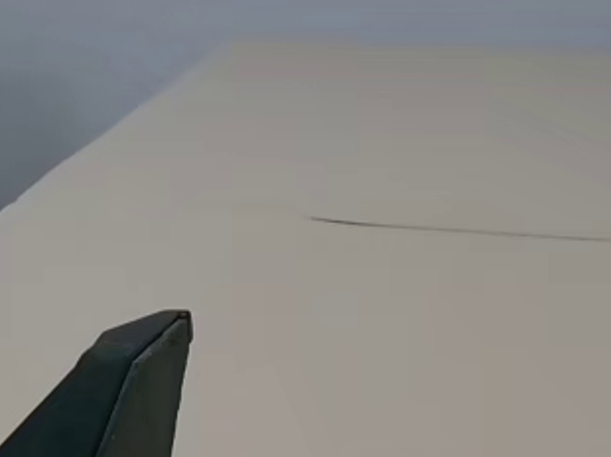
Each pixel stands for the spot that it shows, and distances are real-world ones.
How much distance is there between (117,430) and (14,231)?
38.7cm

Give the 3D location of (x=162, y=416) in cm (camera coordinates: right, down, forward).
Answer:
(-2.0, 2.6, 10.8)

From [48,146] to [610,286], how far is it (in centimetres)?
129.3

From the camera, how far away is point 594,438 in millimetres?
255

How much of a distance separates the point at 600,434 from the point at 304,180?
29.3 centimetres

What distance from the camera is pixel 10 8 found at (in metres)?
1.367

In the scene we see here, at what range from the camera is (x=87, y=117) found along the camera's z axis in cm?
142.7

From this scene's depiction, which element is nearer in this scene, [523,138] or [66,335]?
[66,335]

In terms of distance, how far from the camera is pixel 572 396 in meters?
0.278

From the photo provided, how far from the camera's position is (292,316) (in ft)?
1.133

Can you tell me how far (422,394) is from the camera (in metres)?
0.285

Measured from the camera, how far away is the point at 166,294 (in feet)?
1.213

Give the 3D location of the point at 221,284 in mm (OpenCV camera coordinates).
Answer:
(-40, 28, 378)

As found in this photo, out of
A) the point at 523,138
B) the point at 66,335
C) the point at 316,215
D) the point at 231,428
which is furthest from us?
the point at 523,138

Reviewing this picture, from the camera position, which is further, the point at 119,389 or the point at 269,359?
the point at 269,359

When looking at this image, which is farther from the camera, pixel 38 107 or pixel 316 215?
pixel 38 107

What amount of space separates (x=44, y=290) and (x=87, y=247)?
51 mm

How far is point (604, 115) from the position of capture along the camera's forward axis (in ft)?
2.046

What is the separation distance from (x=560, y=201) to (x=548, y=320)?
0.490ft

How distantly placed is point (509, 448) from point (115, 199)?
313 millimetres

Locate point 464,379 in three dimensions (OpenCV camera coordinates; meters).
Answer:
(0.061, 0.058, 0.293)

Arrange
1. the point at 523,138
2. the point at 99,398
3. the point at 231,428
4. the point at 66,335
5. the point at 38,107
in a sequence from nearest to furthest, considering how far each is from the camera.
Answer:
1. the point at 99,398
2. the point at 231,428
3. the point at 66,335
4. the point at 523,138
5. the point at 38,107

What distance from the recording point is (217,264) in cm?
40.0
